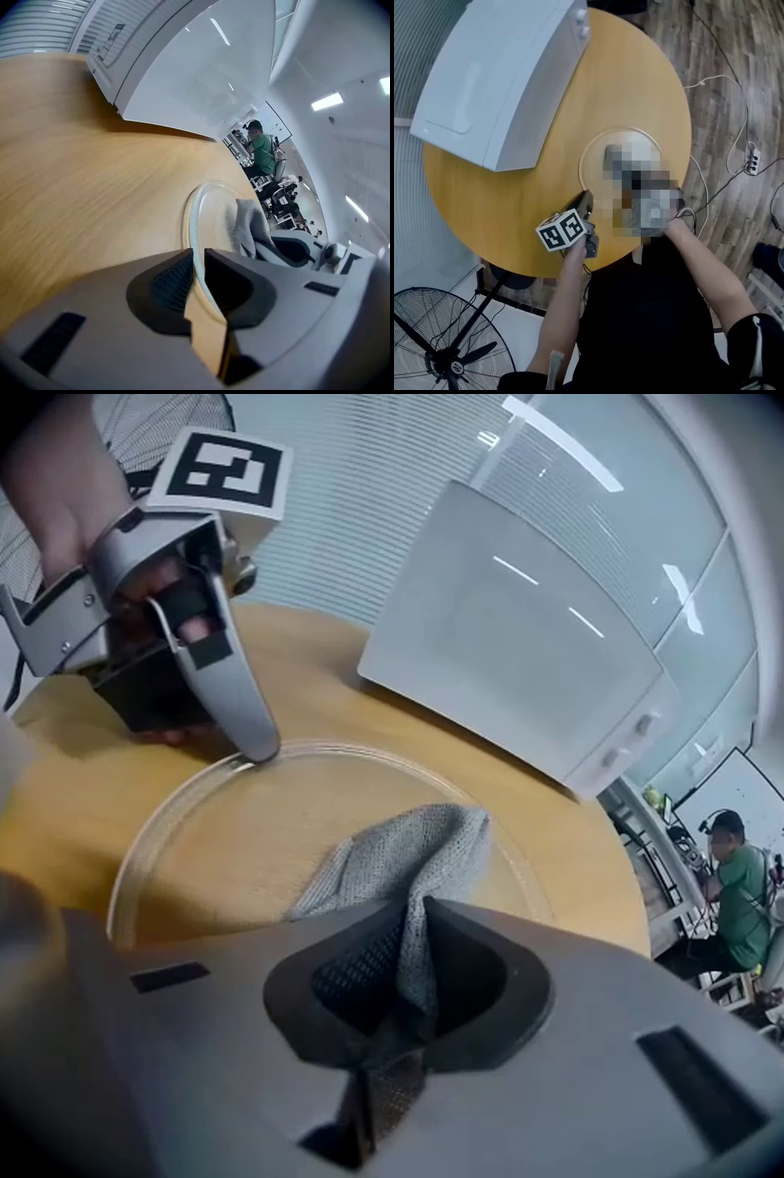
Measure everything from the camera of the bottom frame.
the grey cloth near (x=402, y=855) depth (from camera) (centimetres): 12.3
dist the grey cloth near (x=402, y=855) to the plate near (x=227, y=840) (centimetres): 9.5
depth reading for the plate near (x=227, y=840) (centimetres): 11.0
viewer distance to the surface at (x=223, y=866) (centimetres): 10.2
